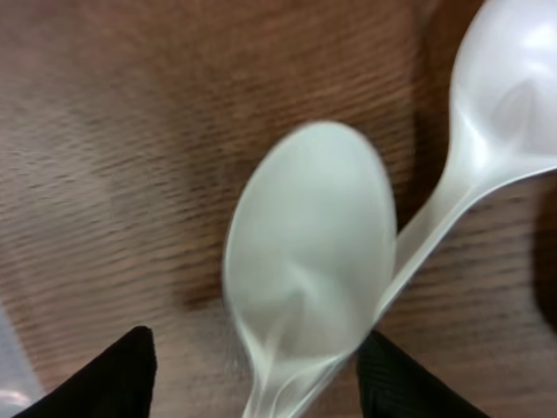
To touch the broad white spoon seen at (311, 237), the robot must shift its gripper 1.4cm right, 2.7cm up and 0.7cm forward.
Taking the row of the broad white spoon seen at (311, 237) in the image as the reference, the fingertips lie below it.
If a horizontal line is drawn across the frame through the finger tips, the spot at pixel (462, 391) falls below it.
